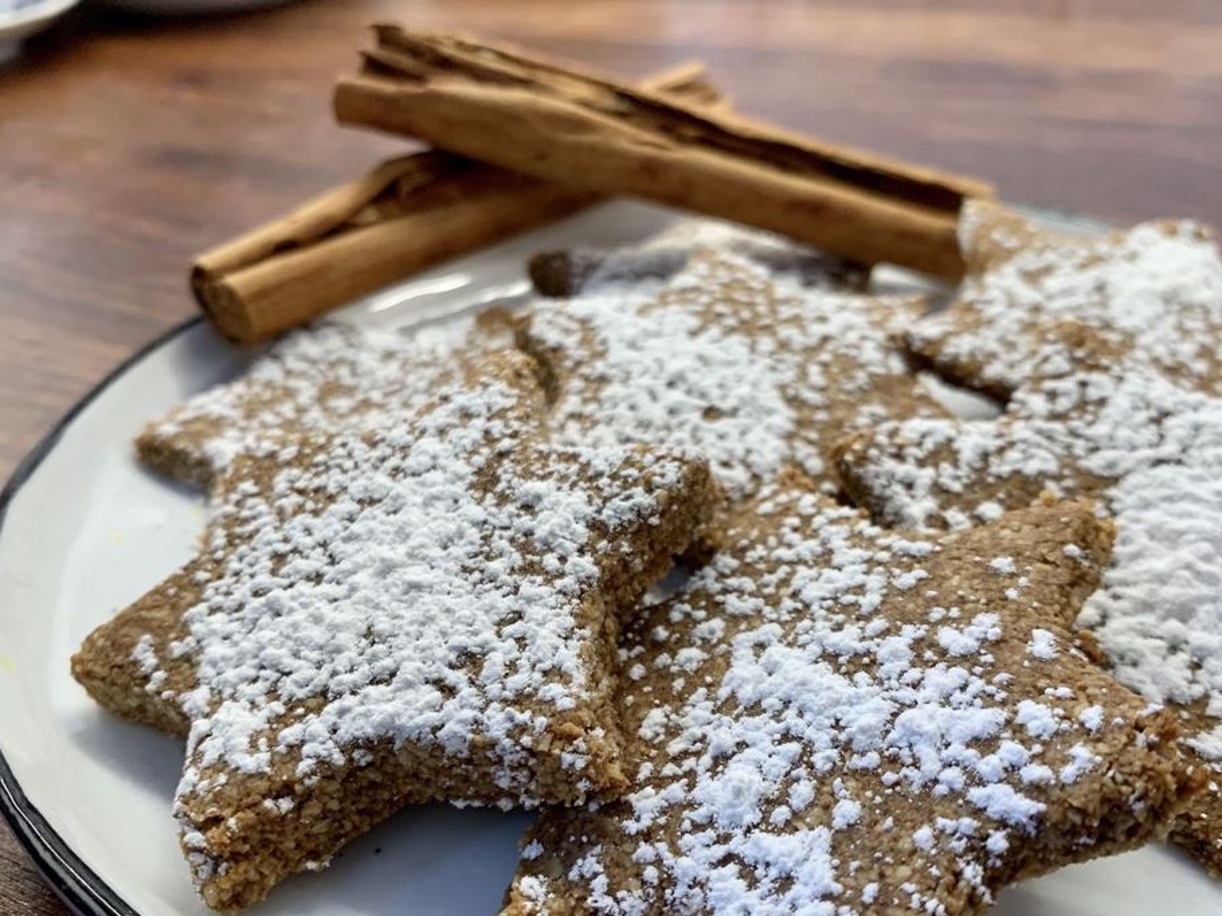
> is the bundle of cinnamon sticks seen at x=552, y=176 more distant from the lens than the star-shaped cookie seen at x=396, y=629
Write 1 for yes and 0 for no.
1
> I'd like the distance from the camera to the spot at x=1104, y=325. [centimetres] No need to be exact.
19 centimetres
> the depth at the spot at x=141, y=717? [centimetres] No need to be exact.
17 centimetres
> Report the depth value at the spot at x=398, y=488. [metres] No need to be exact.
0.17 metres
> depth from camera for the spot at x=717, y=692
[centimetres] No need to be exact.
16 centimetres
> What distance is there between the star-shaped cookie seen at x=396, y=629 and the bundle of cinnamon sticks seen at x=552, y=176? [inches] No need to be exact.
3 inches
